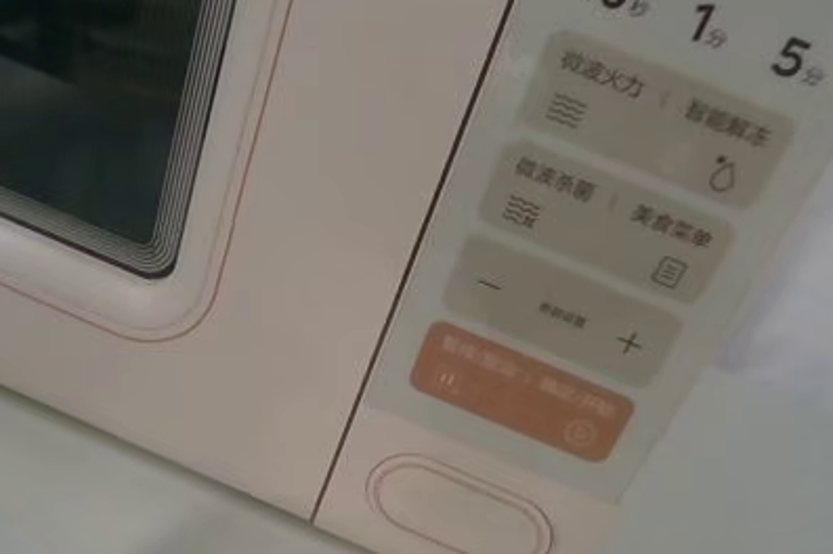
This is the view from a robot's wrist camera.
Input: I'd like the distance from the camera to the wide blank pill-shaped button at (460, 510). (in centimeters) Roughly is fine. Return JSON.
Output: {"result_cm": 25}
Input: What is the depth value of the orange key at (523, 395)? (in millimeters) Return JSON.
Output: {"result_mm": 227}
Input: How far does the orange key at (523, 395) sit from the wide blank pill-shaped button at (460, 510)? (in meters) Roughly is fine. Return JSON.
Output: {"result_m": 0.05}
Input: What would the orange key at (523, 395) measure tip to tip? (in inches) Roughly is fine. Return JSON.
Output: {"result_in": 2}
